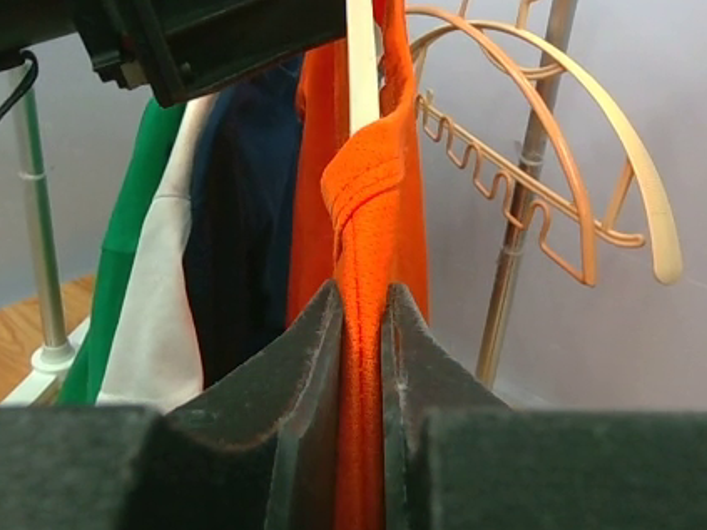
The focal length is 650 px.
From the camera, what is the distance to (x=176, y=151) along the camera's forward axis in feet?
1.314

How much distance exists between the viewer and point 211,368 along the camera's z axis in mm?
414

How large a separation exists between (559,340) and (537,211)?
16.6 cm

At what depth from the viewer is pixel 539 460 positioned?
3.3cm

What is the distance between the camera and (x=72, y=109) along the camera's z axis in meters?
0.910

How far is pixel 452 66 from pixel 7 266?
668 millimetres

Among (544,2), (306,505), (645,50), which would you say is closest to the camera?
(306,505)

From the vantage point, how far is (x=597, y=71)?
654mm

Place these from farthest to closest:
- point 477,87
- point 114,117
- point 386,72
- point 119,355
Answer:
point 114,117, point 477,87, point 119,355, point 386,72

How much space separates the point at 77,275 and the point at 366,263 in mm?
1007

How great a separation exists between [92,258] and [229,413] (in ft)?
3.432

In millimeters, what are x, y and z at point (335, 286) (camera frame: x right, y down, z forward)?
(-4, 4, 134)

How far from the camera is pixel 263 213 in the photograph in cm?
47.0

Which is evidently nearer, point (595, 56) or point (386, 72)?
point (386, 72)

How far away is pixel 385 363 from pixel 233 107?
0.352m

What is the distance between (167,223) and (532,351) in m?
0.567

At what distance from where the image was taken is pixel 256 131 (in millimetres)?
460

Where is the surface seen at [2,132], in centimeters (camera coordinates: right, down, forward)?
(-44.9, -17.0, 84.7)

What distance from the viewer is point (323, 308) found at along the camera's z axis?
12.5 centimetres

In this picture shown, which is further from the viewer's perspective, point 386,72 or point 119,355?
point 119,355

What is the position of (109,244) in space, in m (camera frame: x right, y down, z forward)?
(-0.153, -0.013, 0.418)

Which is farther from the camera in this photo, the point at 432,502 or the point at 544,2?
the point at 544,2

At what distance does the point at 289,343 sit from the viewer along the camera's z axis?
0.351 ft
